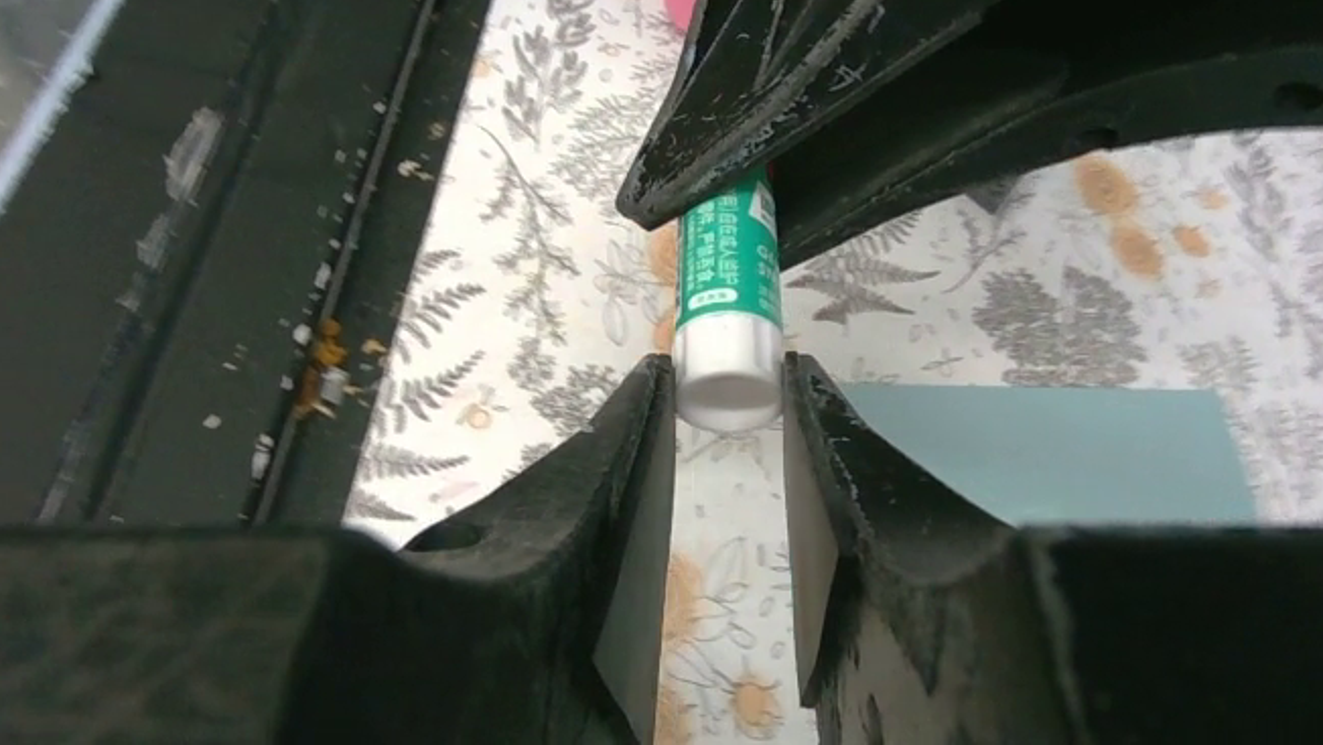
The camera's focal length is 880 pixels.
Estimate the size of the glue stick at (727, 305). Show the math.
True size ≈ 4.4 cm
Opposite edges: (727, 191), (727, 431)
Size in the image = 431 − 191 = 240 px
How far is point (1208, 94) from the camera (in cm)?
14.3
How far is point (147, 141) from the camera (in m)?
0.36
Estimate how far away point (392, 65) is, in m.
0.41
